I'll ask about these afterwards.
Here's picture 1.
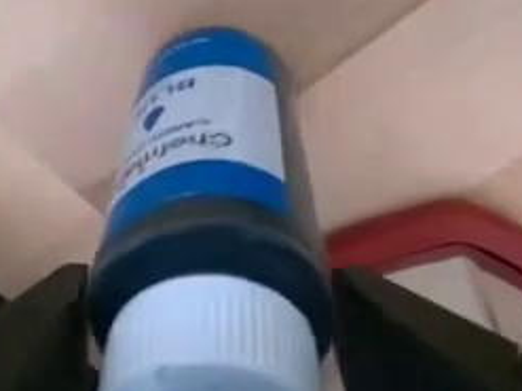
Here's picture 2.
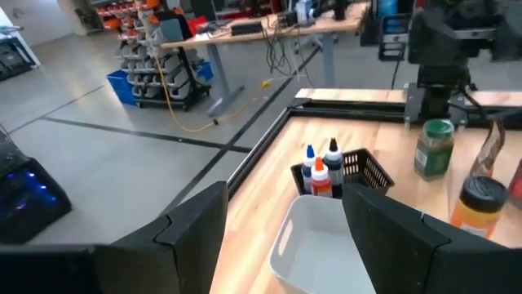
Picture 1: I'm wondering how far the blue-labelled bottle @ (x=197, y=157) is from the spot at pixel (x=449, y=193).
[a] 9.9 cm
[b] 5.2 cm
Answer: a
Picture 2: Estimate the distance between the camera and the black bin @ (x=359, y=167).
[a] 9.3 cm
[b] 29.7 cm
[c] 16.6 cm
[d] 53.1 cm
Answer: d
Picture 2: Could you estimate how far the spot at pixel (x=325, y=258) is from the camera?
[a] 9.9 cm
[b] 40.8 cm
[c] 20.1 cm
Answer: b
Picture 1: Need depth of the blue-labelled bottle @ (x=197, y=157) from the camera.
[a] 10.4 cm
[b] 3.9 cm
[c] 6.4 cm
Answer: a
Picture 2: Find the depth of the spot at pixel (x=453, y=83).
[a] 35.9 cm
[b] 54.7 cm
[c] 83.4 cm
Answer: b
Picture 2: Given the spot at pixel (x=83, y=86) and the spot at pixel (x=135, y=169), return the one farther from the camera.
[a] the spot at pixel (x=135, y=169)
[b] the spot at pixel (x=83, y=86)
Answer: b
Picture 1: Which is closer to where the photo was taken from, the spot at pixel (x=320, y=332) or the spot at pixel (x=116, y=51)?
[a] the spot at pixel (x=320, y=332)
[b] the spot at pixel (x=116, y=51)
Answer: a
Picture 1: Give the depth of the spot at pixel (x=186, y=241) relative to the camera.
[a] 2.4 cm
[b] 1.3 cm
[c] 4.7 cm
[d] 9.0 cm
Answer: d
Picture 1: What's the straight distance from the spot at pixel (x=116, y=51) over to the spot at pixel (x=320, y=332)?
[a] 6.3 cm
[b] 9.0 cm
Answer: b
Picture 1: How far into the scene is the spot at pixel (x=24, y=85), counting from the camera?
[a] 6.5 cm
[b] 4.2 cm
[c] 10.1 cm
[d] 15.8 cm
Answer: d
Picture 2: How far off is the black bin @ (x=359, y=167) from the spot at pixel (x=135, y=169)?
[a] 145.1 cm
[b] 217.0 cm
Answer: b
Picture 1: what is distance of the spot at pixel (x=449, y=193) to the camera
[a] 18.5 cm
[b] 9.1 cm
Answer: a
